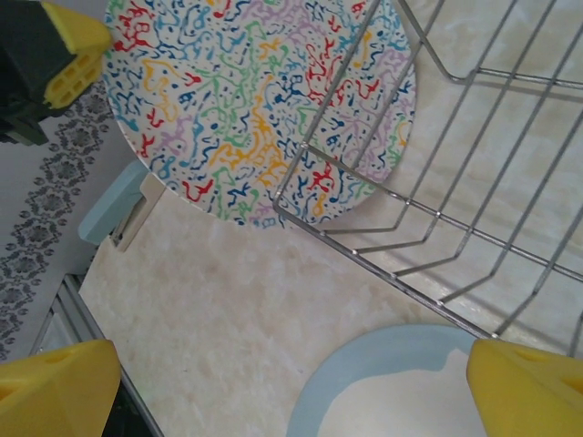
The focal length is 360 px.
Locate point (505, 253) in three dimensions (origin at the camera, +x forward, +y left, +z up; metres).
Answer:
(0.250, -0.150, -0.022)

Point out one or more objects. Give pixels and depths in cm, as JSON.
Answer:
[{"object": "held floral plate", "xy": [237, 100], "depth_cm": 27.6}]

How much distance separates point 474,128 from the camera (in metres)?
0.283

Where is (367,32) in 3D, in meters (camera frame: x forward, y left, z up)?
(0.312, -0.067, 0.167)

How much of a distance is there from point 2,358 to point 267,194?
66.9cm

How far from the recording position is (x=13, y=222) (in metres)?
0.563

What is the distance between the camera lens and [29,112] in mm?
225

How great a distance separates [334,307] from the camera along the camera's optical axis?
321 millimetres

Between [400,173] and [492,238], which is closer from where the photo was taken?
[492,238]

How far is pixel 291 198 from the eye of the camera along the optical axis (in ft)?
0.906

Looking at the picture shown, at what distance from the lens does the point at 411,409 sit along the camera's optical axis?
26.2 cm

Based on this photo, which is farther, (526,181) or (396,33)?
(396,33)

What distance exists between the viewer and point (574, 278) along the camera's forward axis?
0.224 meters

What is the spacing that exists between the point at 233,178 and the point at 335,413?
20.9 cm

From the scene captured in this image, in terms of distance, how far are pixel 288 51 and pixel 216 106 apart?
7.7cm

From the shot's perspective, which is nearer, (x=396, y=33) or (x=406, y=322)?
(x=406, y=322)

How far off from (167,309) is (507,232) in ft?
1.273

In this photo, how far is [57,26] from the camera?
21.7 cm
